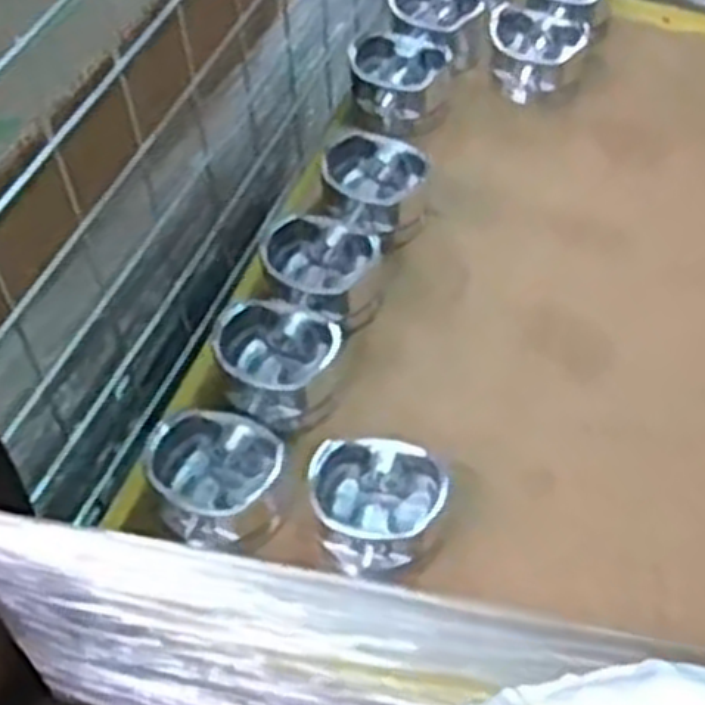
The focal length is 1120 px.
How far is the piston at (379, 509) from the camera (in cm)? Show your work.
Opposite edges: (307, 490), (452, 490)
Real size ≈ 8.4 cm
Apparent size = 452 − 307 = 145 px
Depth = focal length × real size / apparent size = 1120 × 8.4 / 145 = 64.9 cm
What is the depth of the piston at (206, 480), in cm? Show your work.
Opposite edges: (143, 471), (287, 471)
Real size ≈ 8.5 cm
Apparent size = 287 − 143 = 144 px
Depth = focal length × real size / apparent size = 1120 × 8.5 / 144 = 66.1 cm
